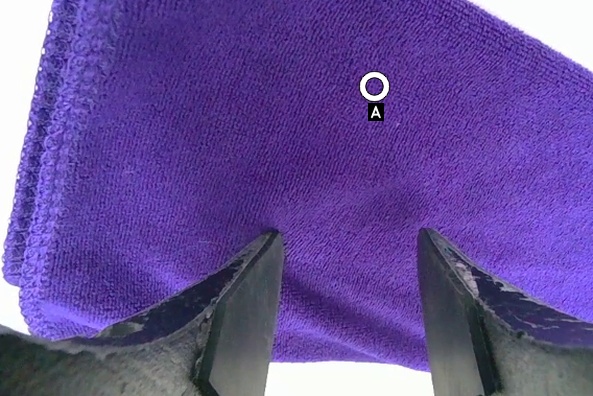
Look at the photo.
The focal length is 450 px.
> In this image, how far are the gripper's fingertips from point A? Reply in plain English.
roughly 2.0 inches
